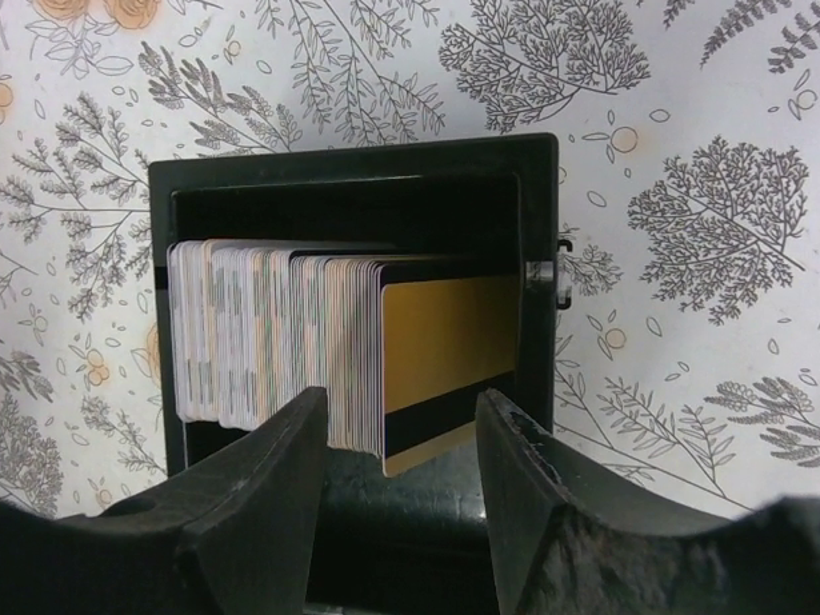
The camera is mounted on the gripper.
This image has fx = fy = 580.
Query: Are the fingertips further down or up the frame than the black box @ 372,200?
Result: down
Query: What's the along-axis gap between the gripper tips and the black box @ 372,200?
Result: 54 millimetres
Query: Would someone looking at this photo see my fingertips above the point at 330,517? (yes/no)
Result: yes
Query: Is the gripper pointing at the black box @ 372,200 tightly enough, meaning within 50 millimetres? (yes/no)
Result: yes
